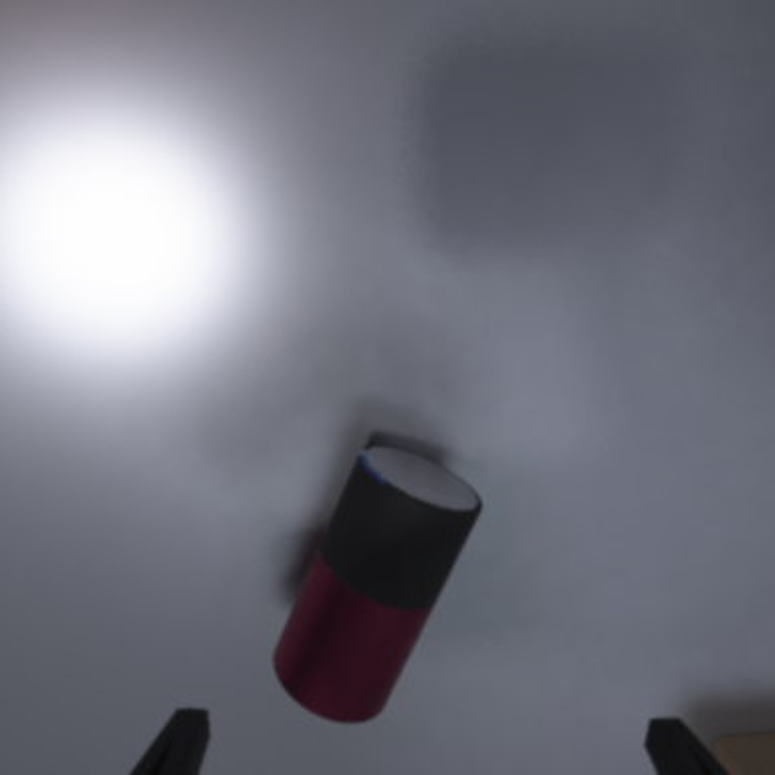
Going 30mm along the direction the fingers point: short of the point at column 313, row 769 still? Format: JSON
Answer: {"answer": true}
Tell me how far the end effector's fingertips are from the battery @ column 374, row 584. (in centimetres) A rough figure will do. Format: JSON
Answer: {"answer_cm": 4}
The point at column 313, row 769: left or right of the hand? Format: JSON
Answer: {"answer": "left"}
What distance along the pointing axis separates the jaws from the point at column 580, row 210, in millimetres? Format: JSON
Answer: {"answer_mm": 77}
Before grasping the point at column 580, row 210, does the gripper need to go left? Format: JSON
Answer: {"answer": false}
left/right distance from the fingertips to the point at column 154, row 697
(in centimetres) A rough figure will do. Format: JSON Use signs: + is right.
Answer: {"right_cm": -7}
